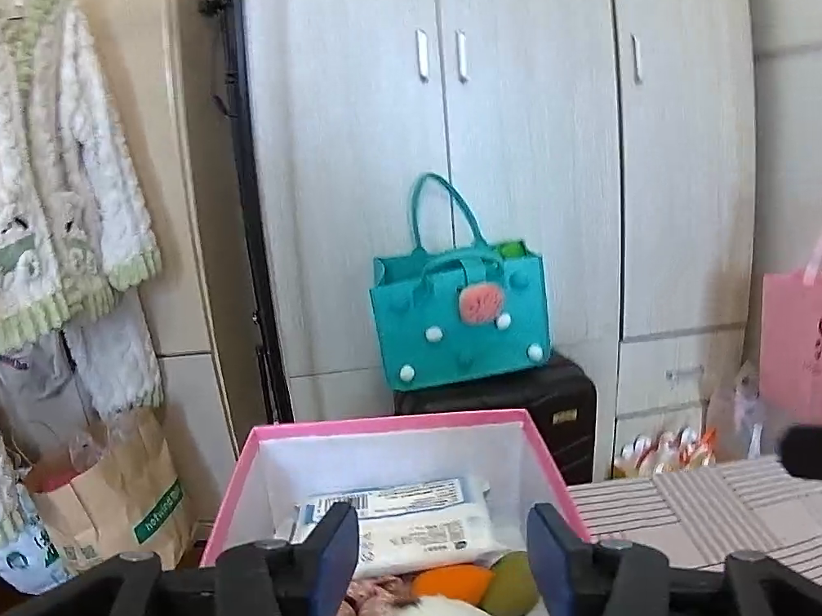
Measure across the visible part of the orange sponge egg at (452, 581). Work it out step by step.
Real size ≈ 4.4 cm
Edges: (416, 576), (487, 586)
Size in the image = √((487 − 416)² + (586 − 576)²) = 72 px
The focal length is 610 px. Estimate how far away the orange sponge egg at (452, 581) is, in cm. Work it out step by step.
Depth = focal length × real size / size in the image = 610 × 4.4 / 72 = 37.3 cm
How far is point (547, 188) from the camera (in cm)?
108.9
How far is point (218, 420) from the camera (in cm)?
126.8
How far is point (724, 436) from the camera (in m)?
1.26
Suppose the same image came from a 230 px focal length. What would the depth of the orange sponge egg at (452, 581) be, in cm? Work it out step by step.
Depth = focal length × real size / size in the image = 230 × 4.4 / 72 = 14.1 cm
